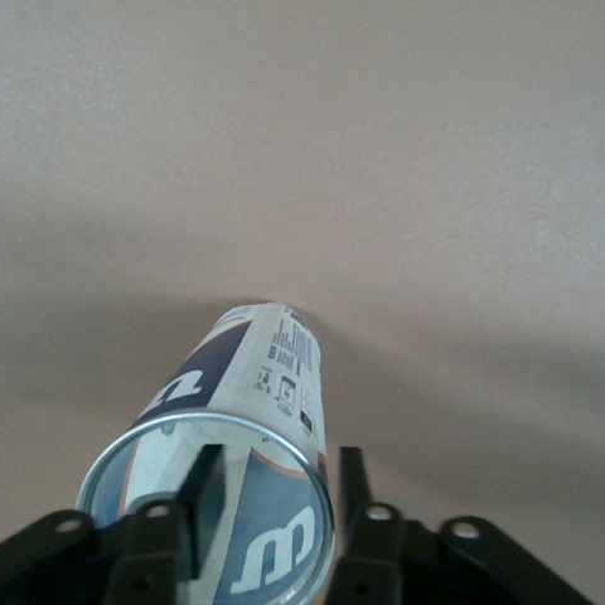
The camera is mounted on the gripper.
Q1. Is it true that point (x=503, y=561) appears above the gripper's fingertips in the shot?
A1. no

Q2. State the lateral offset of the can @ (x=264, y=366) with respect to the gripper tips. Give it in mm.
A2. 9 left

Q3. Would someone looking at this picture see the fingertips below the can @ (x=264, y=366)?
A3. yes

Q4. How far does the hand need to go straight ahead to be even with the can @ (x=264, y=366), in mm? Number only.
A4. 34

